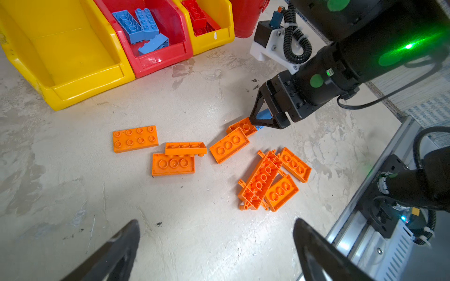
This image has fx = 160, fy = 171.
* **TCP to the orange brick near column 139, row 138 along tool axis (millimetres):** 163
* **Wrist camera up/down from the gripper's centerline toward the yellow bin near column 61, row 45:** up
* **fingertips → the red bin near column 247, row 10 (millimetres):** 435
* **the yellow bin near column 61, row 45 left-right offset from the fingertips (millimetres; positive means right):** -278
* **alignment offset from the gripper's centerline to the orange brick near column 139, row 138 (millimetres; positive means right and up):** [-118, -29]
